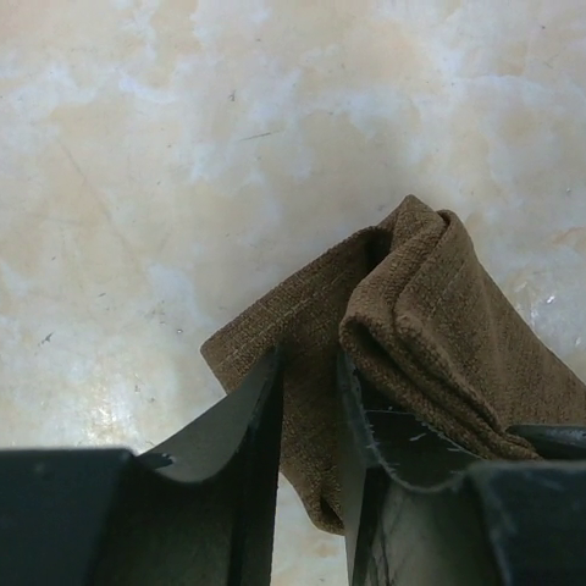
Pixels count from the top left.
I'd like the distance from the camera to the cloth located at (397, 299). 11.1 cm
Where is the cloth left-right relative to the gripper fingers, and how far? 1.8 cm right
